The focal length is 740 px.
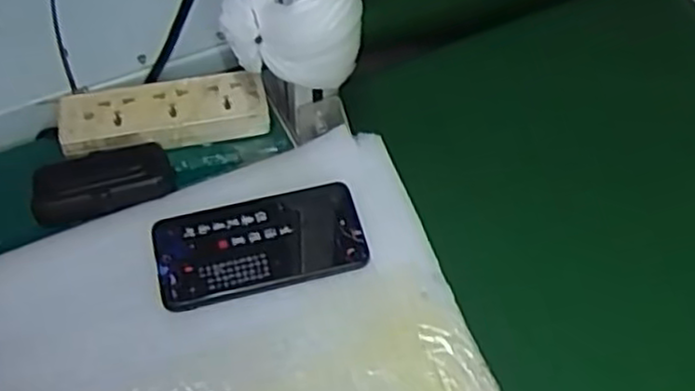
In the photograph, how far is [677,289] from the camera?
2.372ft

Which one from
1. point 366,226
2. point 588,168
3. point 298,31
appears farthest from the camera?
point 588,168

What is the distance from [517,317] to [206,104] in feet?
1.294

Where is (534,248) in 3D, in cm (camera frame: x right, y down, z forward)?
(19.4, 5.5, 76.6)

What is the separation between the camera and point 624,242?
736 millimetres

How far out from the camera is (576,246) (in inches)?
29.65

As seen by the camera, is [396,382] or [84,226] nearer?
[396,382]

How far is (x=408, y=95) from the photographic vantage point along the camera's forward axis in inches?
28.30

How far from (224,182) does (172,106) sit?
0.083 metres

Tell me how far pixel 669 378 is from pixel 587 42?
1.115ft

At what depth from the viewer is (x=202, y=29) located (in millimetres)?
651

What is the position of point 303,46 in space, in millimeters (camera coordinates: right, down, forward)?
(-31, -106, 519)

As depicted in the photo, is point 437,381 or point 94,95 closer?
point 437,381

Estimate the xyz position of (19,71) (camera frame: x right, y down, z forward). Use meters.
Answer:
(-0.285, -0.108, 0.638)

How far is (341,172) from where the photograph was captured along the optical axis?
0.592m

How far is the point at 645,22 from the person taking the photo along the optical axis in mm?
708

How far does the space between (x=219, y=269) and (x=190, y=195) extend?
0.076m

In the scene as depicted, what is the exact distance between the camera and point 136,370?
0.526 m

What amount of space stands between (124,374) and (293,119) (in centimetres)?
24.0

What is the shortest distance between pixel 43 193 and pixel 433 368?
0.324m

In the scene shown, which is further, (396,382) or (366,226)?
(366,226)

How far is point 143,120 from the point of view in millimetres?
611

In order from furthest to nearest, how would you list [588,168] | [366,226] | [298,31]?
[588,168]
[366,226]
[298,31]
